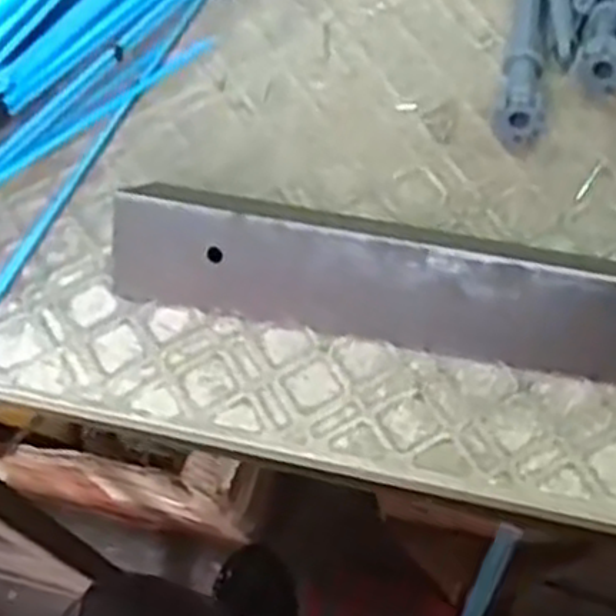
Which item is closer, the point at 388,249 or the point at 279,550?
the point at 388,249

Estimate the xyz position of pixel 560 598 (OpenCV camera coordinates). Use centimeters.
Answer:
(27.5, 31.6, 95.8)

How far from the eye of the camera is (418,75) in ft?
1.271

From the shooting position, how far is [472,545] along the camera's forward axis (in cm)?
102.2

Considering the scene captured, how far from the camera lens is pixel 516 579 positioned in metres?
1.006

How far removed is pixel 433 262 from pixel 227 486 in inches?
25.95

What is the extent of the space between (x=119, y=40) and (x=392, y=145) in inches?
4.34

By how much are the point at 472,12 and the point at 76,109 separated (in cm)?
16.2

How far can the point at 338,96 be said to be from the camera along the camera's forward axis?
1.277ft

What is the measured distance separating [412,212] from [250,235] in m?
0.064

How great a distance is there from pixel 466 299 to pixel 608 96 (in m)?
0.117

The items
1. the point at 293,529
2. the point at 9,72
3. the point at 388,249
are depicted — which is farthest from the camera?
the point at 293,529

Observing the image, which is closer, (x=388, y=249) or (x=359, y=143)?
(x=388, y=249)

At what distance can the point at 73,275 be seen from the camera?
36.3 centimetres

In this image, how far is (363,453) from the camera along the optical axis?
0.310 meters

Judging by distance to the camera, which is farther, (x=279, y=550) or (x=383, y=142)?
(x=279, y=550)

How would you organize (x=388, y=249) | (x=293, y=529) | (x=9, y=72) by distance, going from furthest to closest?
(x=293, y=529), (x=9, y=72), (x=388, y=249)

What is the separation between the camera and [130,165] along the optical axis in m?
0.385

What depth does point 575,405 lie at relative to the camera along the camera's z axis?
12.04 inches

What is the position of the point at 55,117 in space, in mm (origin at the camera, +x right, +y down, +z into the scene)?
(-92, -68, 382)

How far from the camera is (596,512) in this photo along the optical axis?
0.940 ft

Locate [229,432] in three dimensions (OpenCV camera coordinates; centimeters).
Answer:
(-2.6, 4.3, 32.1)

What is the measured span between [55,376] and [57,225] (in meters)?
0.062
